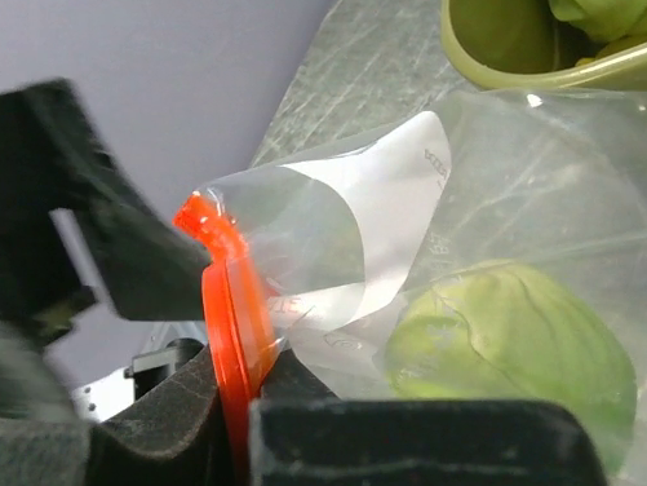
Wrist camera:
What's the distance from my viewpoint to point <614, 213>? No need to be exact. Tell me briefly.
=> Depth: 326 millimetres.
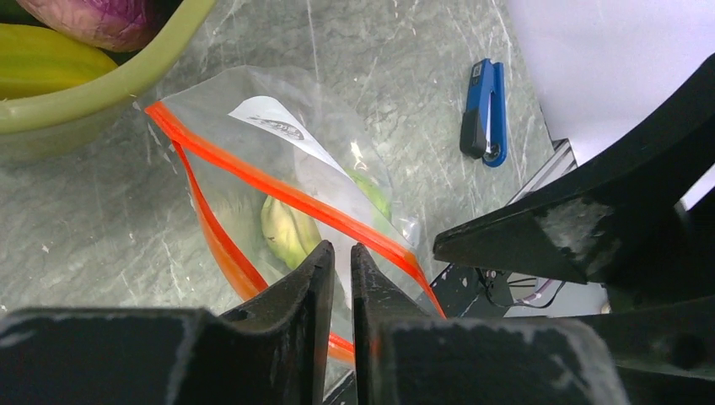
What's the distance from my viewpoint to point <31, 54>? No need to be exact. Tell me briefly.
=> Depth: 177 millimetres.
